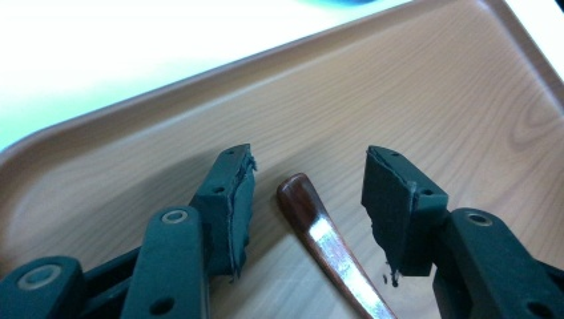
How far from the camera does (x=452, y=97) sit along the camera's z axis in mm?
192

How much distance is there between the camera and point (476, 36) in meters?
0.234

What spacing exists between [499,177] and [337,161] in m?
0.127

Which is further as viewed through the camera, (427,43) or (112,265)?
(427,43)

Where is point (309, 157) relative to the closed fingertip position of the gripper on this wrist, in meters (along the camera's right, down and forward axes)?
(0.002, -0.007, 0.017)

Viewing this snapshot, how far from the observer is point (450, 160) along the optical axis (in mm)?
171

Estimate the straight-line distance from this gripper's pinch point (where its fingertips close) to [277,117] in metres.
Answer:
0.033

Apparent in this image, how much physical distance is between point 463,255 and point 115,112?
105 millimetres

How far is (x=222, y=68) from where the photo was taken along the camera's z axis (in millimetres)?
115

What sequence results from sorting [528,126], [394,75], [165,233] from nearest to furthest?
[165,233]
[394,75]
[528,126]

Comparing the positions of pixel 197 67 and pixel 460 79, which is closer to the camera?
pixel 197 67

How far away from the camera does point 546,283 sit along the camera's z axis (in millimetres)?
52

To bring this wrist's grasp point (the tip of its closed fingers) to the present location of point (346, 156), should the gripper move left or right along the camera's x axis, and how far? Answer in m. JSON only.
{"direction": "right", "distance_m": 0.021}

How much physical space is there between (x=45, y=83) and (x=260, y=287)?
10.2 centimetres

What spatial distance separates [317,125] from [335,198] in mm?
35

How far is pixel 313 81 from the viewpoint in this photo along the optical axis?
5.70 inches

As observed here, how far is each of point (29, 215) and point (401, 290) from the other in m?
0.140

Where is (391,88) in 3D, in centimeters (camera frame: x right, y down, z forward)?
(6.5, -4.2, 16.8)

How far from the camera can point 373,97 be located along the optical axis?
0.523ft

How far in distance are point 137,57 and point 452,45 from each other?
0.216 metres

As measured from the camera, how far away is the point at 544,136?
9.02 inches

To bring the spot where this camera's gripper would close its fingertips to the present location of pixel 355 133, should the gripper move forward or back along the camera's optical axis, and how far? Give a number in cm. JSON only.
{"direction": "forward", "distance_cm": 3.3}

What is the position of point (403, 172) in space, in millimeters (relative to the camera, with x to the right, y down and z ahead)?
(34, 4, 80)

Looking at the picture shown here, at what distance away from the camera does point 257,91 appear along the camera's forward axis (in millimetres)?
129

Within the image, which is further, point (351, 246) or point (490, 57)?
point (490, 57)

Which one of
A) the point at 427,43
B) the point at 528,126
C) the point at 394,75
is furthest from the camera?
the point at 528,126

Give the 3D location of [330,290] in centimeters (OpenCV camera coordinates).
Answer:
(2.0, 5.2, 11.4)
